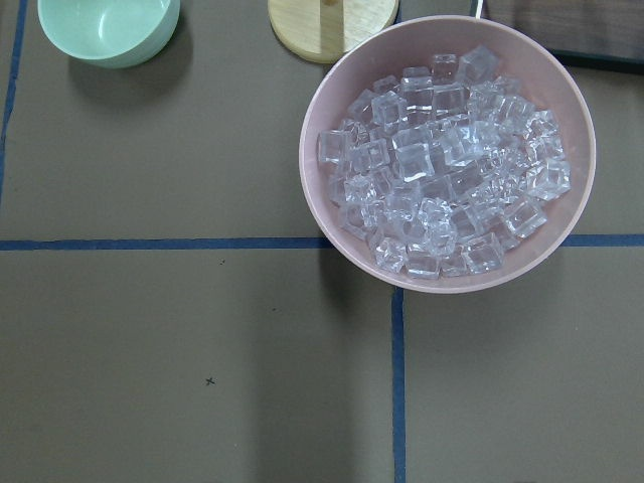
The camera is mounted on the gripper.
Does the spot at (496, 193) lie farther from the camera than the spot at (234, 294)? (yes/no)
no
